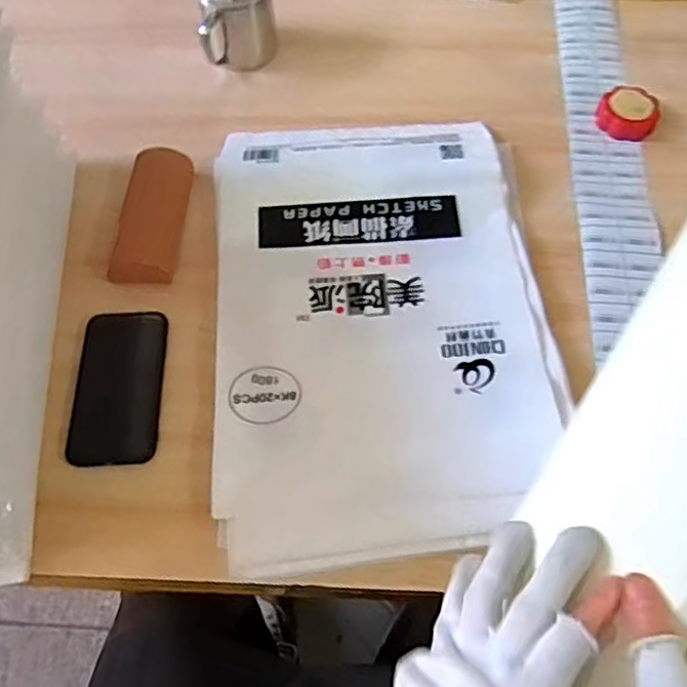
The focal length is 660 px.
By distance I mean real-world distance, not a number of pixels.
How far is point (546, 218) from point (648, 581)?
0.444 meters

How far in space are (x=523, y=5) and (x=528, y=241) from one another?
0.383 metres

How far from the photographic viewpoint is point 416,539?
0.527m

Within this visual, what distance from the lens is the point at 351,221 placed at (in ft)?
2.222

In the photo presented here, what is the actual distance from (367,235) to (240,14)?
13.27 inches

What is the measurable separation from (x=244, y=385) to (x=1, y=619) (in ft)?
3.207

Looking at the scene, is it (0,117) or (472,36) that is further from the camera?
(472,36)

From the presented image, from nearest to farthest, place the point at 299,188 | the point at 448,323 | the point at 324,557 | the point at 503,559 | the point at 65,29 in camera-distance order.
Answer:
1. the point at 503,559
2. the point at 324,557
3. the point at 448,323
4. the point at 299,188
5. the point at 65,29

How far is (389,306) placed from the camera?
63.0 centimetres

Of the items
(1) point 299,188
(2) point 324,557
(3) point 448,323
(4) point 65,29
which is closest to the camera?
(2) point 324,557

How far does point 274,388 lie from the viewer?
1.929ft

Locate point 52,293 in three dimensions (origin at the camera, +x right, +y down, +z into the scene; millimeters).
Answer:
(-271, -46, 617)

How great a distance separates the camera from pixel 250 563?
1.708ft

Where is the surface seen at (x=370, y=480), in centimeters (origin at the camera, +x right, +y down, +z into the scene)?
(2.3, 11.5, 55.5)

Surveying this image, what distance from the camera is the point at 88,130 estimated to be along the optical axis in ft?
2.379

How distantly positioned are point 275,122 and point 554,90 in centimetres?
33.9

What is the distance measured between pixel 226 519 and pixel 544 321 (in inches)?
13.18

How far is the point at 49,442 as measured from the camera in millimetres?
564

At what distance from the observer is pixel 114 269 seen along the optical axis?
2.124ft

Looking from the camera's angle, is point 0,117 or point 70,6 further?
point 70,6

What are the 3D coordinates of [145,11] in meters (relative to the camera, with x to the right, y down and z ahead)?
(-0.262, -0.438, 0.872)

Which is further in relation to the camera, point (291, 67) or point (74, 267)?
point (291, 67)

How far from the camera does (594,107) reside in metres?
0.777
